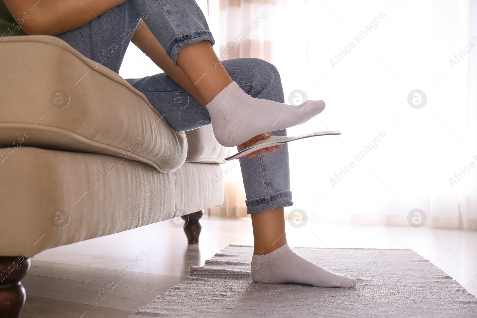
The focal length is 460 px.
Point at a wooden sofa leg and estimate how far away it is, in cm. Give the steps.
Position in the image: (193, 226)
Endpoints: (191, 243), (194, 212)
Size in pixels = sqrt((194 - 191)**2 + (243 - 212)**2) = 31 px
True size ~ 11.8 cm
Distance = focal length * true size / size in pixels = 460 * 11.8 / 31 = 175.1 cm
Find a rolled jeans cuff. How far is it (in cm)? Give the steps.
Position in the image: (186, 42)
Endpoints: (166, 51), (210, 32)
Size in pixels = sqrt((210 - 166)**2 + (51 - 32)**2) = 48 px
True size ~ 9.8 cm
Distance = focal length * true size / size in pixels = 460 * 9.8 / 48 = 93.9 cm
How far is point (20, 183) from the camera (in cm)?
76.2
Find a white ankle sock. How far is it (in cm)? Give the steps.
Position in the image: (253, 115)
Endpoints: (210, 116), (324, 108)
Size in pixels = sqrt((324 - 210)**2 + (116 - 108)**2) = 114 px
True size ~ 23.7 cm
Distance = focal length * true size / size in pixels = 460 * 23.7 / 114 = 95.6 cm
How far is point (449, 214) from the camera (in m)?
2.373
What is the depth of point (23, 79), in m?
0.772
